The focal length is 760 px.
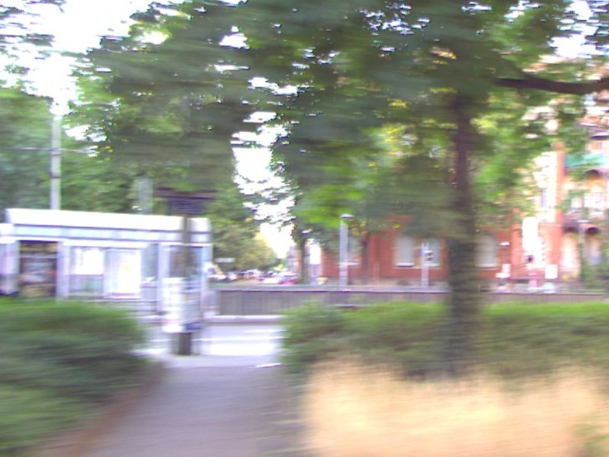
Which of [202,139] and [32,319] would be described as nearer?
[202,139]

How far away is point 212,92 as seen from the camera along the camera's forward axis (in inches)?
213

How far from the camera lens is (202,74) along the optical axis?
5.78m

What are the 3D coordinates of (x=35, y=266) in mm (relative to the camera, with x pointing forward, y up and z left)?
(20104, -971, 7008)

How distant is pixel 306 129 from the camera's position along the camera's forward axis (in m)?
6.02

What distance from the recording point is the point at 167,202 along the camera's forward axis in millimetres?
12862

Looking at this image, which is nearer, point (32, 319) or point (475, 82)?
point (475, 82)

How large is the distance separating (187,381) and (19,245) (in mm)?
12541

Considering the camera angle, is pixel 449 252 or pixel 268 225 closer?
pixel 449 252

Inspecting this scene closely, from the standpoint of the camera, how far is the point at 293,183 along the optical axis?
611cm

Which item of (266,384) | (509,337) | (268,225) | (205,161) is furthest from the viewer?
(268,225)

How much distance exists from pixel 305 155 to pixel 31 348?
335 centimetres

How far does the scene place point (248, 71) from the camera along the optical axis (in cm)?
596

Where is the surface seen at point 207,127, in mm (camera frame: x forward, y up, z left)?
(5536, 691, 696)

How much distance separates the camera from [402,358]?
336 inches

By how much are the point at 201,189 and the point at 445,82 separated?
2.91m

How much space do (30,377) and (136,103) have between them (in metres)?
2.48

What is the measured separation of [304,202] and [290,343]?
1.93 meters

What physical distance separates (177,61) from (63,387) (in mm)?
3072

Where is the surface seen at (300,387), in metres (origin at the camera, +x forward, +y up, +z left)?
(7.71, -1.56, 0.04)

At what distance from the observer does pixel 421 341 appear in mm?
9389

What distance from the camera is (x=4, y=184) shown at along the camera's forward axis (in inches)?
1604

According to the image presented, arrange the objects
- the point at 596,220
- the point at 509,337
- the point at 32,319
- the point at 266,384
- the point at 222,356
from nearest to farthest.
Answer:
the point at 32,319
the point at 266,384
the point at 509,337
the point at 222,356
the point at 596,220
